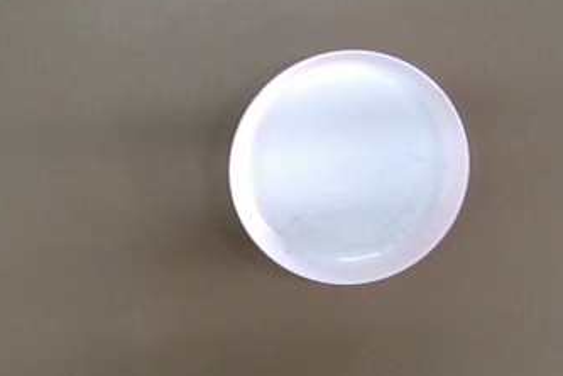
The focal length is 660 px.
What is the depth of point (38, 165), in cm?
51.0
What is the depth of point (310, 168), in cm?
51.8
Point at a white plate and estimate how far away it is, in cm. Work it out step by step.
Pixel: (350, 148)
Endpoints: (230, 167), (469, 167)
Apparent size = 469 - 230 = 239 px
Actual size ~ 18.4 cm
Distance = focal length * actual size / apparent size = 660 * 18.4 / 239 = 50.8 cm
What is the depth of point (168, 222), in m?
0.525
